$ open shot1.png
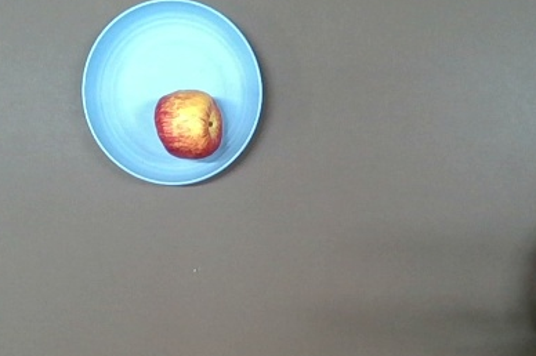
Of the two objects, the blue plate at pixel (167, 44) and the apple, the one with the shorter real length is the apple.
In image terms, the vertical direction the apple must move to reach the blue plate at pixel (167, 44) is up.
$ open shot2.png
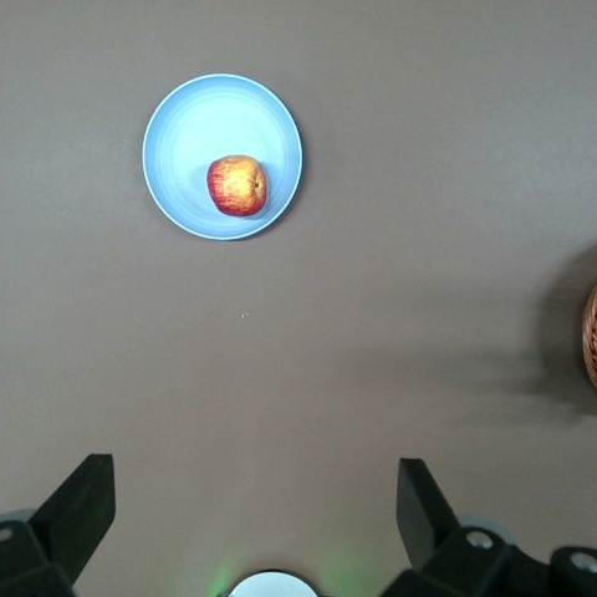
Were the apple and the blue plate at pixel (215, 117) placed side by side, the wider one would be the blue plate.
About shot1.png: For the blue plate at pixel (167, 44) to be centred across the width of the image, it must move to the right.
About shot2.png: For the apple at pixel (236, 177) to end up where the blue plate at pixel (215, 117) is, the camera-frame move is 0.03 metres to the left, 0.09 metres up and 0.05 metres forward.
